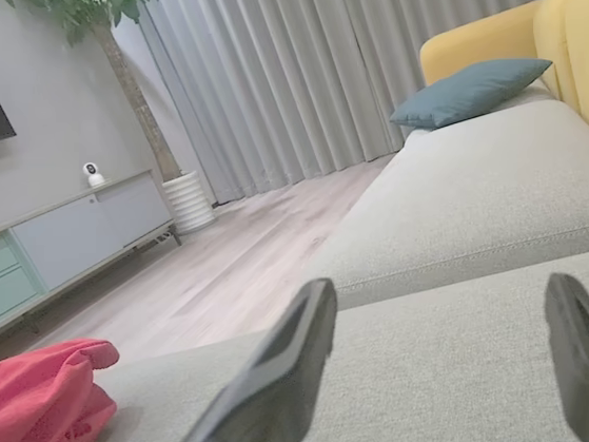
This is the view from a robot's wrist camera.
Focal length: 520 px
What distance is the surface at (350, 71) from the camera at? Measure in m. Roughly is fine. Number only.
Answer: 3.83
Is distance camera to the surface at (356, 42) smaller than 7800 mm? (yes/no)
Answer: Yes.
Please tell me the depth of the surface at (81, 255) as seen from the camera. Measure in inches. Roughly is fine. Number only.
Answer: 111
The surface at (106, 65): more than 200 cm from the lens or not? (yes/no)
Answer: Yes.
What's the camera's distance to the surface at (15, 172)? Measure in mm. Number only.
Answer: 3092
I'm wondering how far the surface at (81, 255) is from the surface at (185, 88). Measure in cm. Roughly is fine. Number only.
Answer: 194
